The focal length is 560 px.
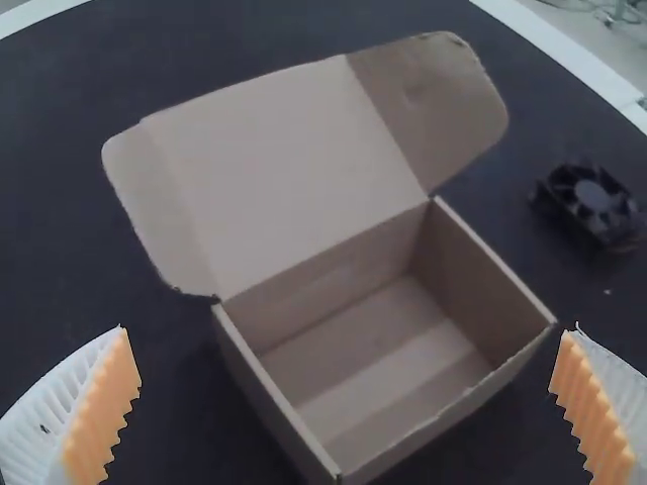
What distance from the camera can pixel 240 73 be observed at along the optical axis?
60.5cm

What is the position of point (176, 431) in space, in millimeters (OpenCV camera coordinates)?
(-119, 124, 351)

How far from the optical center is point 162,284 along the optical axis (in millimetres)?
423

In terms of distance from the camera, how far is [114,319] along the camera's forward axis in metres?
0.399

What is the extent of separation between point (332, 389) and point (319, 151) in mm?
163

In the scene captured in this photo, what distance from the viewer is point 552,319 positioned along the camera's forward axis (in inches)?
12.88

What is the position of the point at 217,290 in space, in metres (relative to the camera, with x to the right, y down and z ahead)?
(-0.075, 0.022, 0.312)

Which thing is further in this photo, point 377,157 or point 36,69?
point 36,69

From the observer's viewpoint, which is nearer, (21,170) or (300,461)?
(300,461)

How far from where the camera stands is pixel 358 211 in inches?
14.21

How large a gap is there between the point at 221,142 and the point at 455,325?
22.1 cm

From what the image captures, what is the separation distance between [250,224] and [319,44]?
1.330 ft

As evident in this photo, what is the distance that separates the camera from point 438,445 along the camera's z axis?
36.4 cm

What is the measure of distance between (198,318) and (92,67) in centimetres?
40.7

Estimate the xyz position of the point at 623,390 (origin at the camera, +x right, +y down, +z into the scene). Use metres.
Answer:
(0.057, 0.029, 0.100)

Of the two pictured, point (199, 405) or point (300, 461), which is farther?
point (199, 405)

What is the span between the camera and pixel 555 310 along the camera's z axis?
0.442 metres

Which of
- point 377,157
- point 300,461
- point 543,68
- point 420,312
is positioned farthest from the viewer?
point 543,68

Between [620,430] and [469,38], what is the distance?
0.711 m

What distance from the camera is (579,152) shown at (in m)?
0.578

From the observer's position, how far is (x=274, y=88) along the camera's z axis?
358 mm

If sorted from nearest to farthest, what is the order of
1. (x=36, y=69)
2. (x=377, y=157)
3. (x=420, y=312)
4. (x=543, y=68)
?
1. (x=377, y=157)
2. (x=420, y=312)
3. (x=36, y=69)
4. (x=543, y=68)

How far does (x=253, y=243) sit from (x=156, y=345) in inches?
5.04
